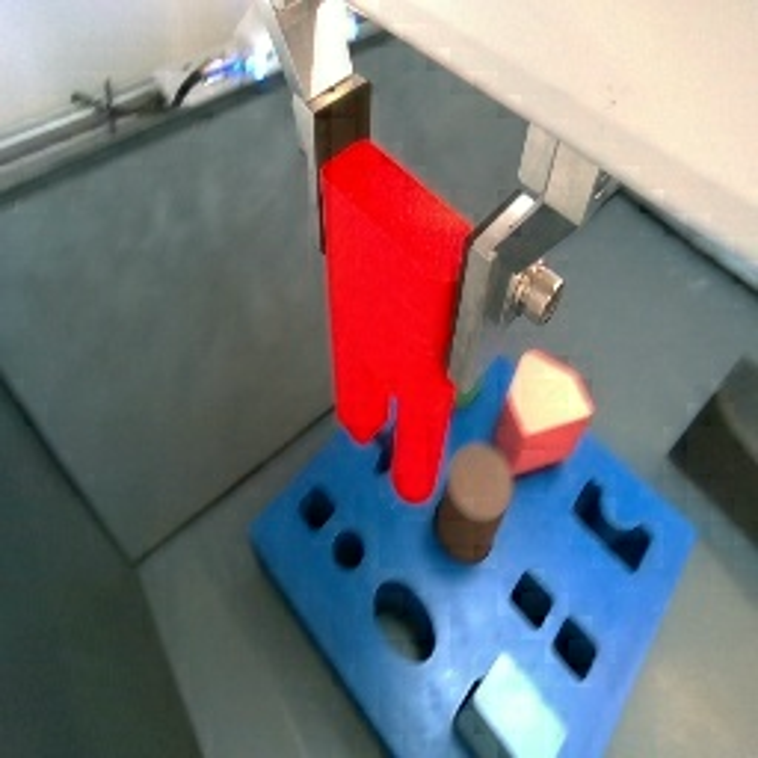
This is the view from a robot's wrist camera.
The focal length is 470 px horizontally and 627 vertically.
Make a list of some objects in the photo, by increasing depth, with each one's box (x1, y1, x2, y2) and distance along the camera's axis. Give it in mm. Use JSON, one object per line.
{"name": "light blue block", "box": [456, 654, 566, 758], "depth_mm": 226}
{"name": "brown cylinder", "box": [435, 444, 512, 563], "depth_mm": 278}
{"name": "blue shape sorting board", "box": [252, 361, 693, 758], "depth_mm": 311}
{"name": "dark gray block", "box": [672, 358, 758, 542], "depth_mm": 374}

